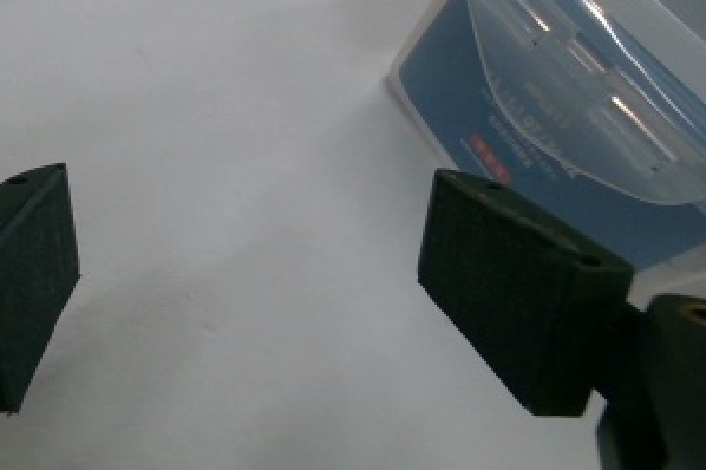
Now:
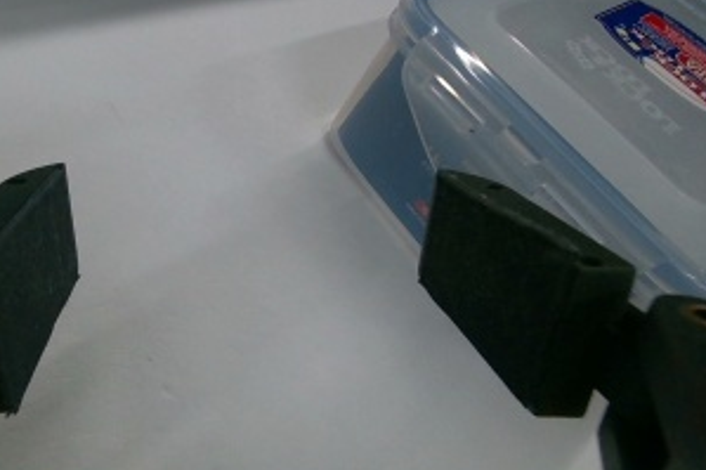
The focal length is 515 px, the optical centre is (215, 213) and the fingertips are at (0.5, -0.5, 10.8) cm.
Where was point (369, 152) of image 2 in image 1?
[428, 88]
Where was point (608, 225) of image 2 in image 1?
[685, 139]
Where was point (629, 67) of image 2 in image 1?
out of view
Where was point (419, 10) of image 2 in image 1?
out of view
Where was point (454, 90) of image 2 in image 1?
out of view
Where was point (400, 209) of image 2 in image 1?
[454, 147]
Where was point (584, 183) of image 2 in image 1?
[664, 89]
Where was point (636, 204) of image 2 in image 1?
out of view
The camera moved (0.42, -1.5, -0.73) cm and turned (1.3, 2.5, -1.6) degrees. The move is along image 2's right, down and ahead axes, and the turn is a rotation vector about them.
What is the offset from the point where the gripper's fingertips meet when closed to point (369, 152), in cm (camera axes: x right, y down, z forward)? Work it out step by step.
Same point in image 1: (428, 88)
Lens distortion: small
Without the rotation = (428, 88) rotated by (-1.3, -2.5, 1.6) degrees = (404, 108)
Disparity in y = 108 − 152 = -44 px
Pixels from centre = 108 − 213 = -105 px
Depth = (focal length × move down − pixels from centre × move ahead) / disparity = (515 × (-1.5) − (-105) × (-0.73)) / (-44) = (-772.5 − 76.65) / (-44) = -849.15 / (-44) = 19.3 cm
Right of the camera = (x − centre x) × depth / focal length = (369 − 215) × 19.3 / 515 = 5.8 cm
Down from the camera = (y − centre y) × depth / focal length = (152 − 213) × 19.3 / 515 = -2.3 cm
Offset = (right, down, depth) − fingertips = (5.8, -2.3, 19.3) − (0.5, -0.5, 10.8) = (5.3, -1.8, 8.5) cm
If I closed now, would that point be between the fingertips? no
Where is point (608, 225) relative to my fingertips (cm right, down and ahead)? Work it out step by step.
Same point in image 1: (685, 139)
Lens distortion: small
Without the rotation = (685, 139) rotated by (-1.3, -2.5, 1.6) degrees = (646, 166)
Disparity in y = 166 − 225 = -59 px
Pixels from centre = 166 − 213 = -47 px
Depth = (focal length × move down − pixels from centre × move ahead) / disparity = (515 × (-1.5) − (-47) × (-0.73)) / (-59) = (-772.5 − 34.31) / (-59) = -806.81 / (-59) = 13.7 cm
Right of the camera = (x − centre x) × depth / focal length = (608 − 215) × 13.7 / 515 = 10.5 cm
Down from the camera = (y − centre y) × depth / focal length = (225 − 213) × 13.7 / 515 = 0.3 cm
Offset = (right, down, depth) − fingertips = (10.5, 0.3, 13.7) − (0.5, -0.5, 10.8) = (10.0, 0.8, 2.9) cm
If I closed now, would that point be between the fingertips? no
